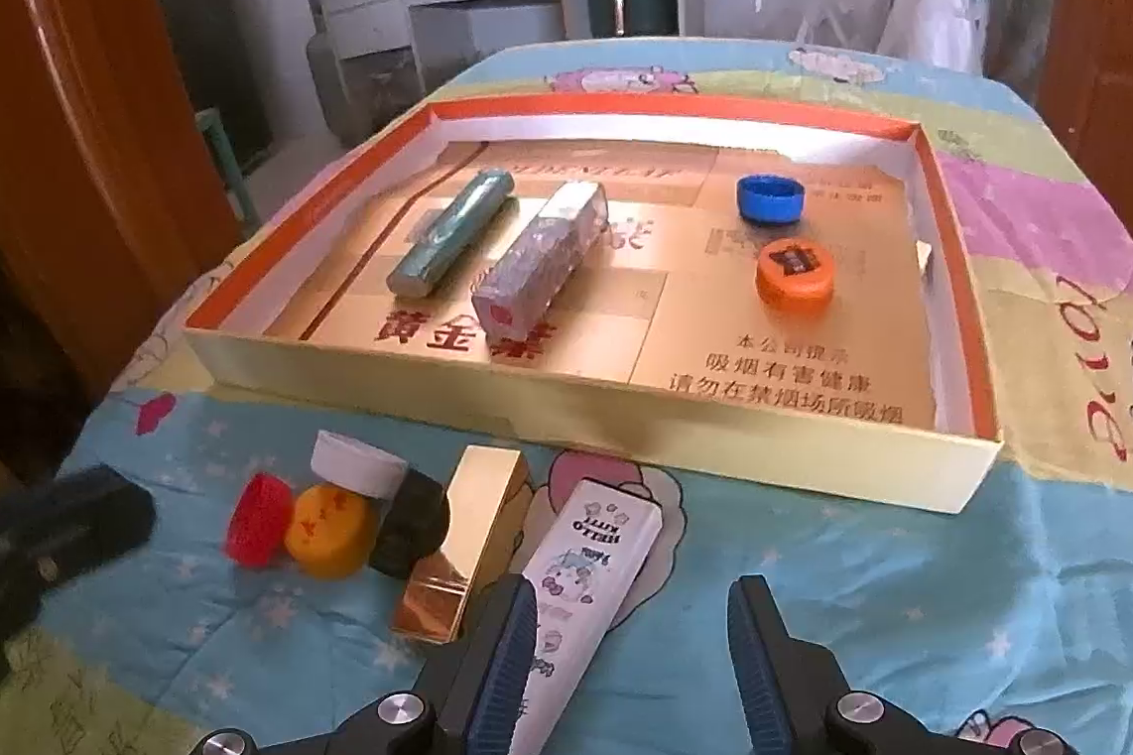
When the blue cap located at (772, 197) is the comparison point, does the blue cloth located at (946, 608) sit closer to the camera or farther from it? closer
Determine whether the white cap located at (355, 461) is down or up from the blue cap located at (772, 197) in the image. down
to bring the gold lighter located at (463, 541) to the teal lighter located at (453, 229), closer to camera or farther from camera? farther
the spot where the blue cloth located at (946, 608) is: what camera-relative move (left/right, up/down, forward/back) gets the white Hello Kitty lighter located at (587, 588) there? [m] 0.09 m to the right, 0.01 m down, 0.00 m back
Thinking about the white Hello Kitty lighter located at (587, 588), would the floral lighter located at (539, 264) need to go farther away from the camera or closer to the camera to end up in the same spot? closer
